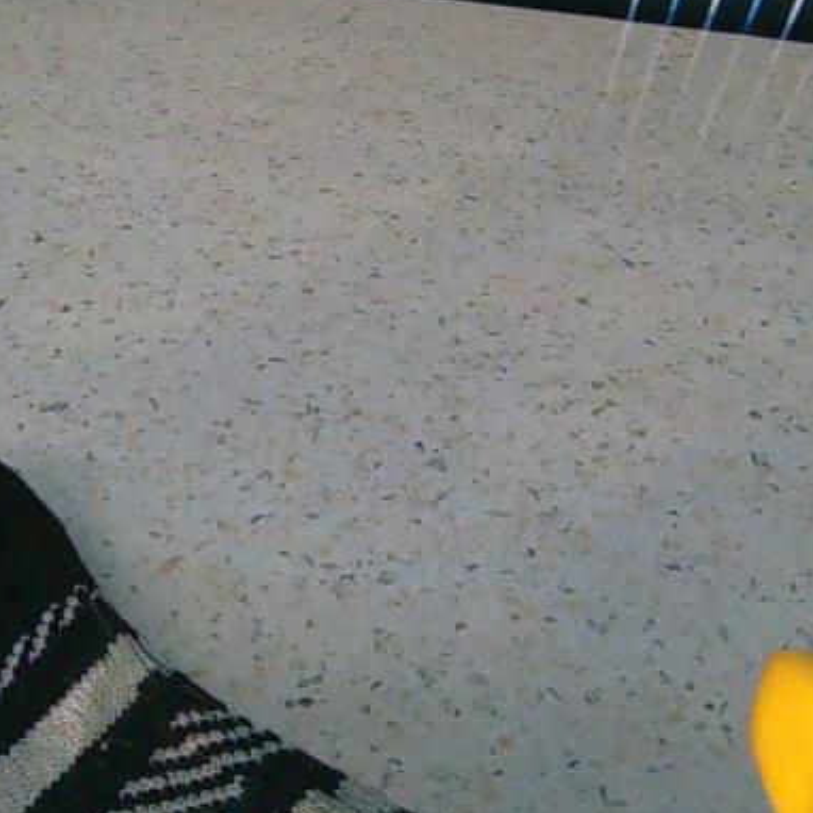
Along the direction of approach, how far does the black striped sock located at x=64, y=733 lie ahead of the tips? Reply in plain English. The black striped sock located at x=64, y=733: 4.1 cm.
From the wrist camera, does the black striped sock located at x=64, y=733 show up left or right of the gripper? Reply in plain English. Should be left.
Need the vertical delta between the gripper's pointing axis and the black striped sock located at x=64, y=733 in gripper coordinates. Reply in plain English. Go 5.3 cm down.
